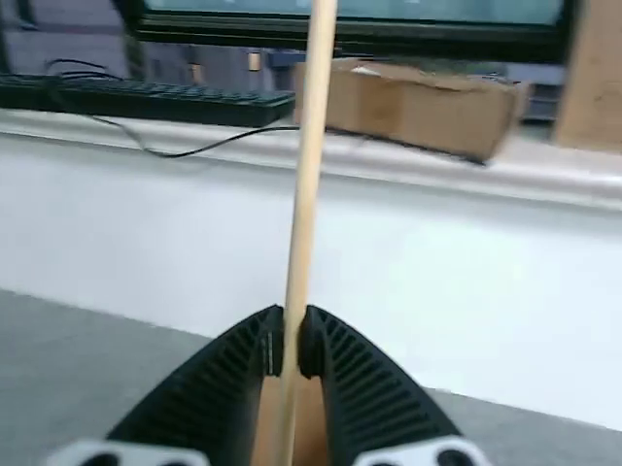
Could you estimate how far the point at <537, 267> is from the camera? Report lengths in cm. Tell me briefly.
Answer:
Looking through the camera, the point at <537, 267> is about 40.5 centimetres away.
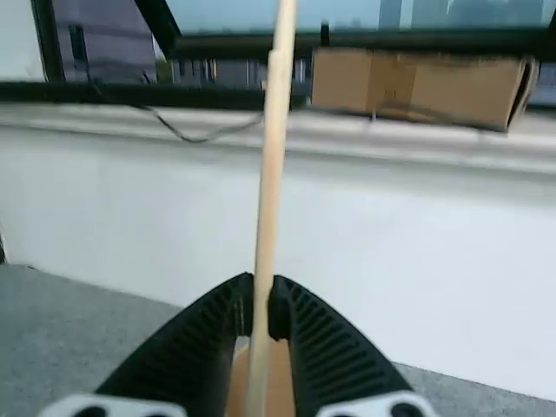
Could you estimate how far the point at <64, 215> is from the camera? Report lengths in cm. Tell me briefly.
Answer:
Looking through the camera, the point at <64, 215> is about 58.5 centimetres away.
